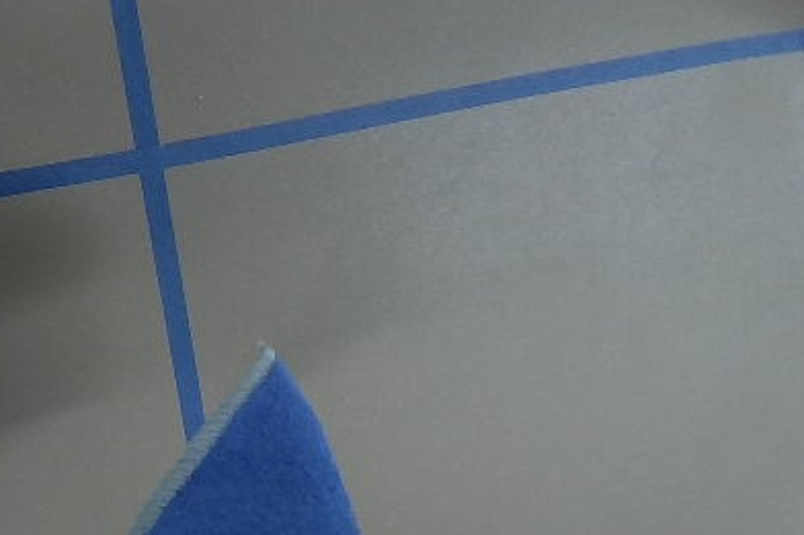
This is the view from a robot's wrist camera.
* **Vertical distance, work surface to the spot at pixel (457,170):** 0 centimetres.
